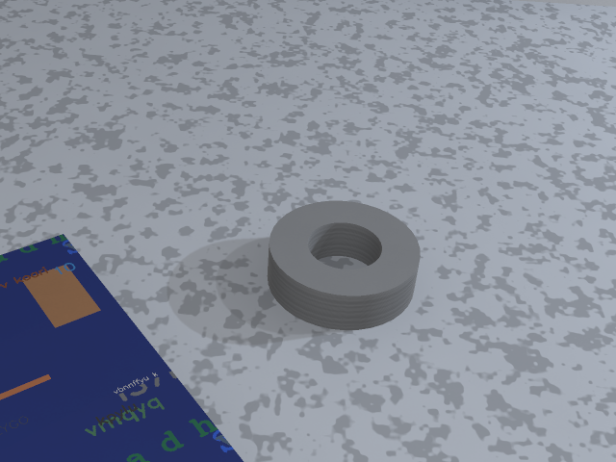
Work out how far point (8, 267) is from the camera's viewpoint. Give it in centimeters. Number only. 37.3
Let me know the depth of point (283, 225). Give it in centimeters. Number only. 40.3
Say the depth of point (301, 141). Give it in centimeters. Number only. 49.4
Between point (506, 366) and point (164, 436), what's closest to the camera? point (164, 436)
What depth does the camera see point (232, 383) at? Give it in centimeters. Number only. 35.3
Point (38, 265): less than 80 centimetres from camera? yes
